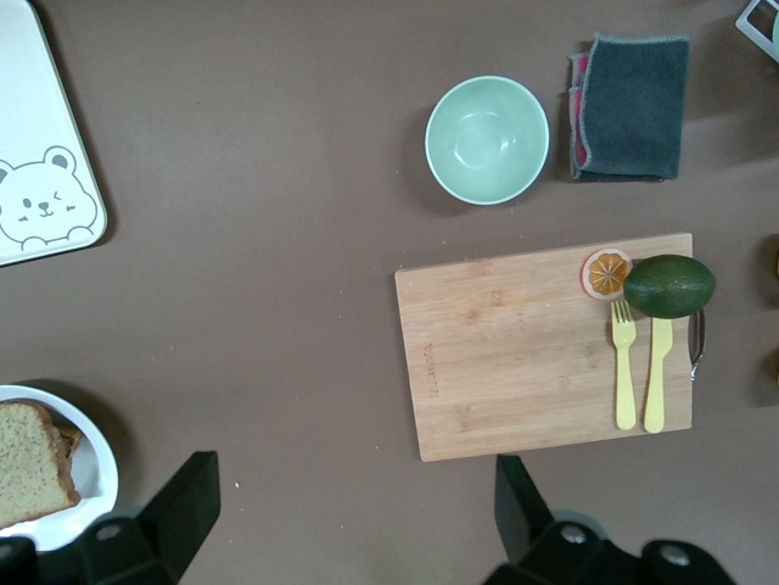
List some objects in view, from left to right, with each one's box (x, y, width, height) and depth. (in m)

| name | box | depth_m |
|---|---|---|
| white bear tray | [0, 0, 107, 266] | 0.523 |
| white plate | [0, 385, 118, 166] | 0.583 |
| bread slice | [0, 401, 80, 128] | 0.533 |
| bread slice | [55, 423, 28, 36] | 0.565 |
| wooden cutting board | [396, 233, 297, 228] | 0.543 |
| mint green bowl | [425, 76, 124, 129] | 0.493 |
| folded dark green cloth | [570, 35, 119, 147] | 0.477 |
| dried orange slice | [581, 249, 52, 52] | 0.517 |
| yellow fork | [611, 300, 26, 130] | 0.527 |
| green avocado | [623, 255, 93, 64] | 0.463 |
| yellow knife | [644, 318, 29, 115] | 0.531 |

